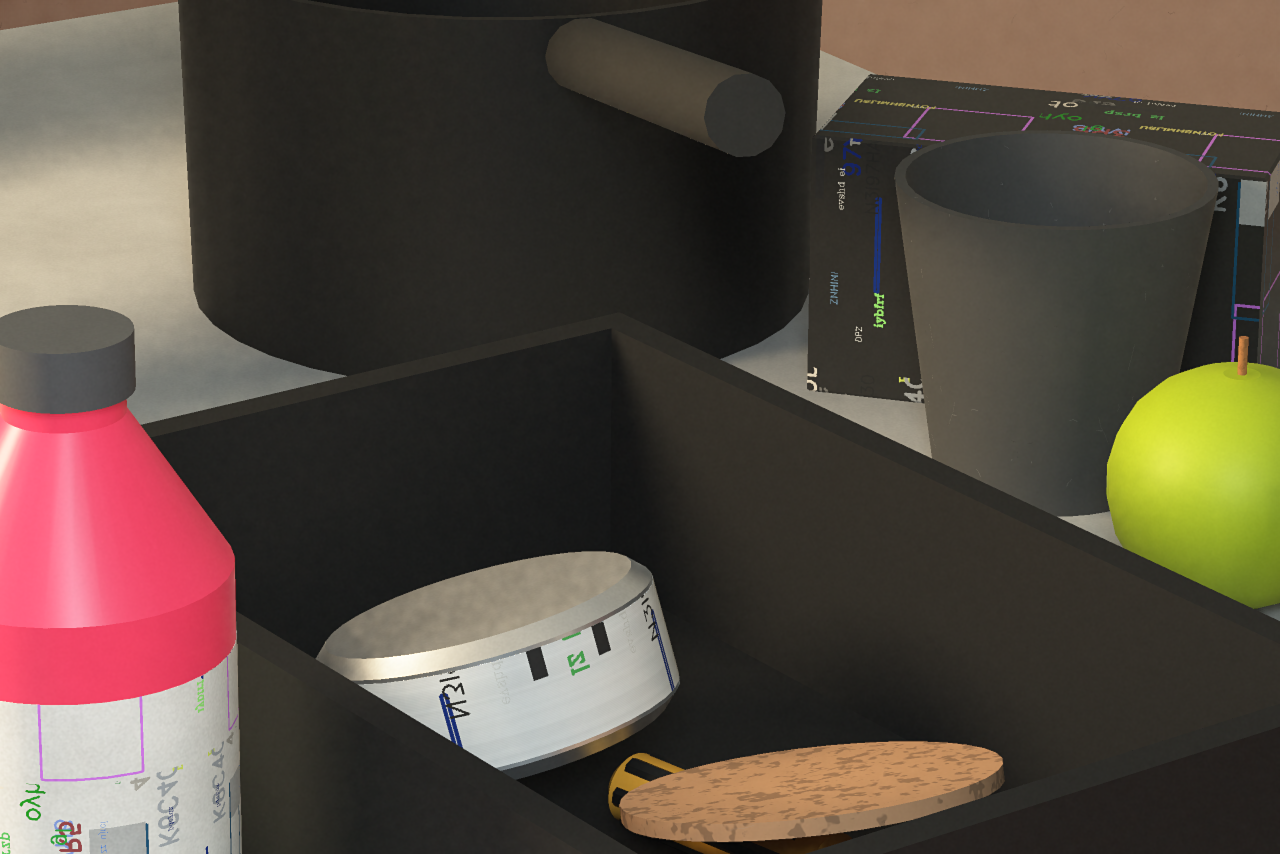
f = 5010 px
> Tell me if the coaster @ [811, 791] is beyond 0.46 m from the camera.
(A) No
(B) Yes
(B)
> Find the depth of the can @ [520, 658].
(A) 1.17 m
(B) 0.71 m
(A)
> Is point [1250, 458] less than 0.65 m out from the lens?
(A) No
(B) Yes
(A)
> Work out how far the cup @ [1048, 298] is from the camera's viewpoint.
(A) 1.37 m
(B) 2.65 m
(A)
